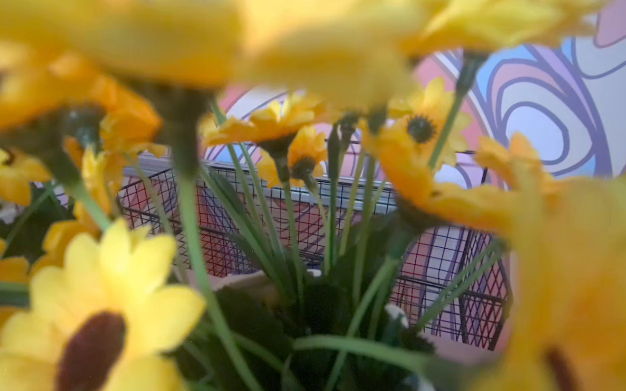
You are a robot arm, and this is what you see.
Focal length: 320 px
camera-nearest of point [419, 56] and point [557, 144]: Point [419, 56]
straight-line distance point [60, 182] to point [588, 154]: 17 inches
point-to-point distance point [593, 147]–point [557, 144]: 1 inch
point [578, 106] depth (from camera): 13 inches
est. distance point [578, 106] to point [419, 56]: 14 inches
